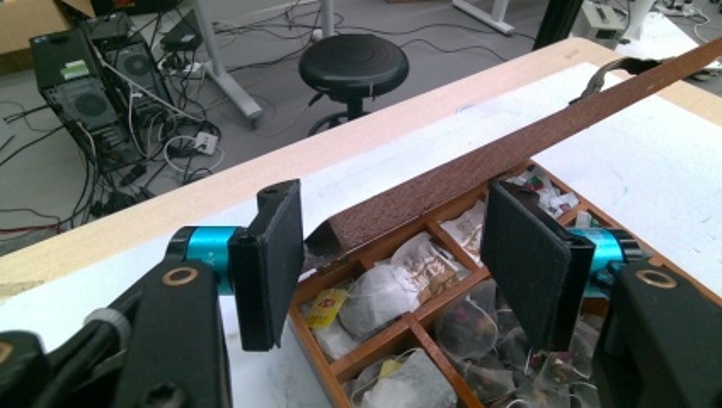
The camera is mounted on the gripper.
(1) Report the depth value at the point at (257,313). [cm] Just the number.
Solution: 8.1
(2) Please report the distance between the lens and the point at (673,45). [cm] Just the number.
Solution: 187.0
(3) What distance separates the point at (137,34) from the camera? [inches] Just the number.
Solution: 53.8
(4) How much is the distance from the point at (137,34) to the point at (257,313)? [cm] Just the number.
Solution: 165.6
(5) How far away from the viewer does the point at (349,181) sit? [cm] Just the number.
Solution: 39.7
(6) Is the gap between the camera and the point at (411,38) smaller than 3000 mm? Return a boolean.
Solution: True
